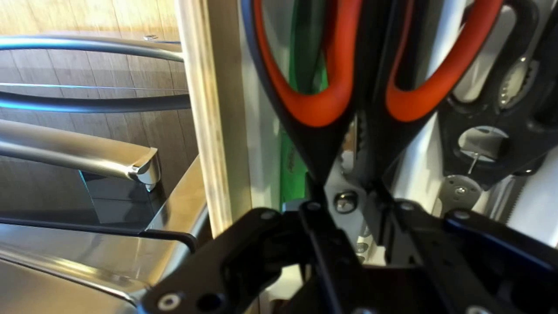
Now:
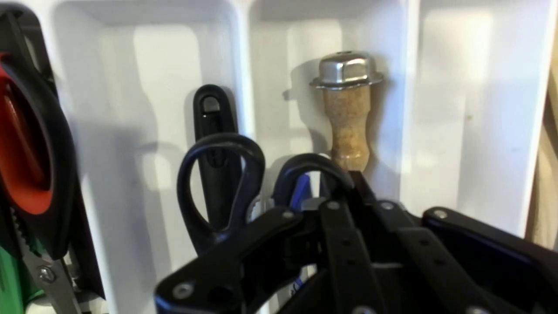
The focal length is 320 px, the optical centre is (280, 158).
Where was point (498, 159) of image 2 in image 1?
out of view
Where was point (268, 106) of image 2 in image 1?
out of view
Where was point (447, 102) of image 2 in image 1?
out of view
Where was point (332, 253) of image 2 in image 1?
on the gripper
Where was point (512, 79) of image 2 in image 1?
out of view
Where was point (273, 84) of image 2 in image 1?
out of view
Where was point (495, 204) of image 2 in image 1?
out of view
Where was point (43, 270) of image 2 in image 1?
[347, 191]
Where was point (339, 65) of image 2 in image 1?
out of view
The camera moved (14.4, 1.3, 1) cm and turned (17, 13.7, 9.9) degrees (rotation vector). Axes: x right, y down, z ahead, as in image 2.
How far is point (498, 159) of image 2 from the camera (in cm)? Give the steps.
In image 1: out of view, so can't triangulate
Estimated depth: about 23.7 cm
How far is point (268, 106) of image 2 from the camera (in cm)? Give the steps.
In image 1: out of view, so can't triangulate
Estimated depth: about 21.9 cm
